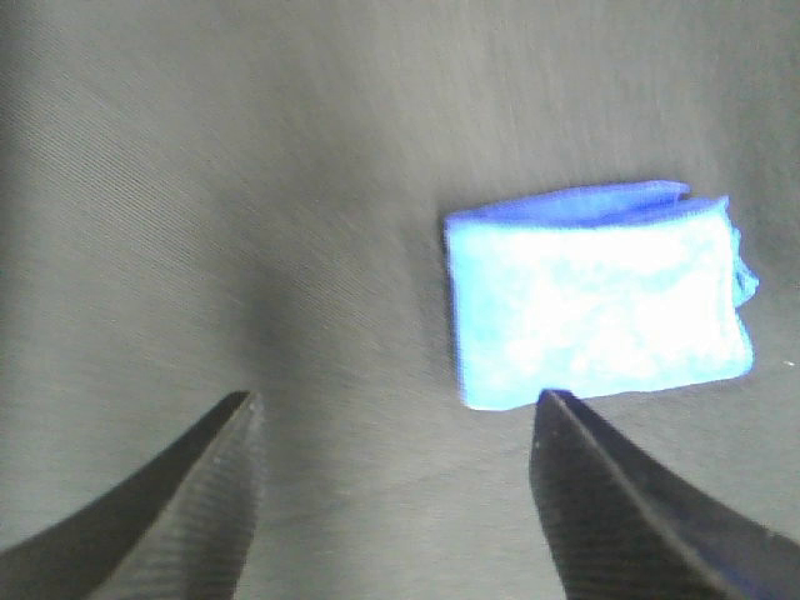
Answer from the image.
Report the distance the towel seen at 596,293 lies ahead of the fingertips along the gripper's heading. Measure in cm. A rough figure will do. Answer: about 22 centimeters
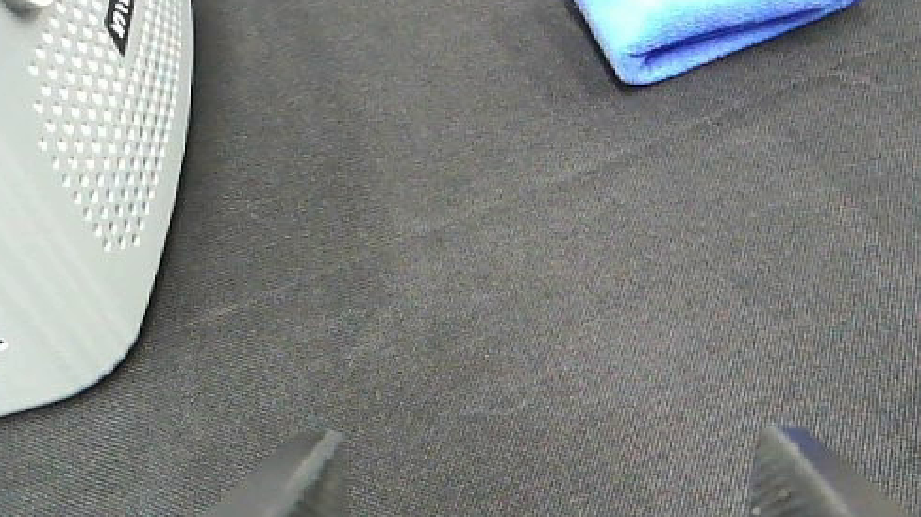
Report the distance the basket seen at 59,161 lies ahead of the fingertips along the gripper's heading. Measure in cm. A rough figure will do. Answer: about 27 centimeters
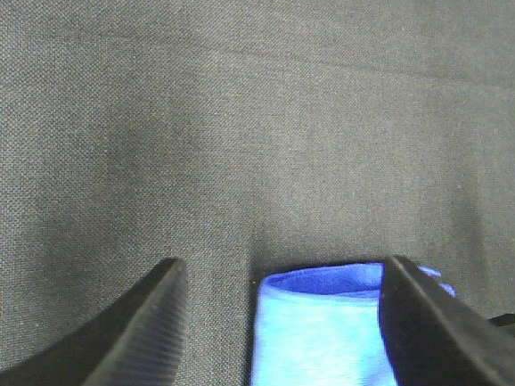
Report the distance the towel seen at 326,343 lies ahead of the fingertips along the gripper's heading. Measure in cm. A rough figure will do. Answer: about 11 centimeters
